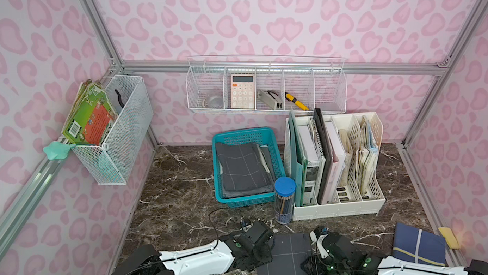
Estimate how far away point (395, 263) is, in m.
0.589
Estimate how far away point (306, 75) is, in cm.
97.6
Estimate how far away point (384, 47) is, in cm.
93.7
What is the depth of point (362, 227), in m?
0.963
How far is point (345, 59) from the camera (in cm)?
97.2
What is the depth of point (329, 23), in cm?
87.8
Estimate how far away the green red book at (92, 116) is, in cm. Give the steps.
Real size: about 17.0 cm
Edge pixels: (81, 144), (103, 87)
Size in pixels = sqrt((103 - 81)^2 + (144 - 87)^2) = 61 px
Focal length: about 260 px
Distance = focal length * real size / size in pixels = 260 * 17.0 / 61 = 72.5 cm
